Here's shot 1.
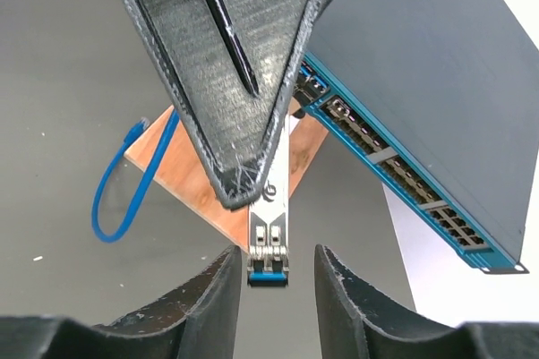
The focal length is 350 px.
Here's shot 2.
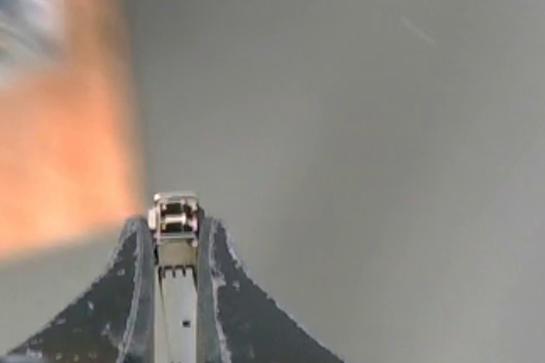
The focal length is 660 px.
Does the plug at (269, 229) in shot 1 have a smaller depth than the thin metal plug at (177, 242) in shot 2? yes
